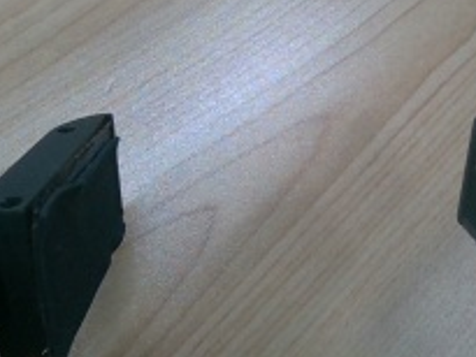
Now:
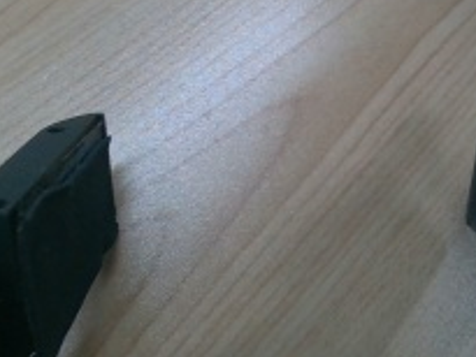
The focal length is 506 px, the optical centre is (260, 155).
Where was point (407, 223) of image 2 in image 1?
[416, 227]
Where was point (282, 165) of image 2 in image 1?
[311, 171]
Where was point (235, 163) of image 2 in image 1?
[272, 166]
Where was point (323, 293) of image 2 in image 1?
[344, 282]
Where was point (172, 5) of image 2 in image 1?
[221, 27]
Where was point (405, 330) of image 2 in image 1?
[412, 318]
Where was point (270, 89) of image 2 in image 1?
[303, 105]
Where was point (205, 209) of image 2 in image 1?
[245, 204]
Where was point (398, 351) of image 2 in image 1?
[406, 335]
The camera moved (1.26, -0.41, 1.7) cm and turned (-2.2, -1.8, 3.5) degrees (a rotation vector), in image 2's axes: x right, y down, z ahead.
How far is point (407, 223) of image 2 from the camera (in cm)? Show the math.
In image 1: (416, 227)
Lens distortion: small
Corrected for the turn = (416, 227) rotated by (2.2, 1.8, -3.5) degrees = (436, 198)
Shift in x = 436 - 407 = 29 px
Pixels from centre = 436 - 260 = 176 px
Depth = (focal length · move right - pixels from centre · move ahead) / shift = (506 · 1.26 - 176 · 1.7) / 29 = (637.56 - 299.2) / 29 = 338.36 / 29 = 11.7 cm
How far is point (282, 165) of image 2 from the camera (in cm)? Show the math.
In image 1: (311, 171)
Lens distortion: small
Corrected for the turn = (311, 171) rotated by (2.2, 1.8, -3.5) degrees = (327, 148)
Shift in x = 327 - 282 = 45 px
Pixels from centre = 327 - 260 = 67 px
Depth = (focal length · move right - pixels from centre · move ahead) / shift = (506 · 1.26 - 67 · 1.7) / 45 = (637.56 - 113.9) / 45 = 523.66 / 45 = 11.6 cm
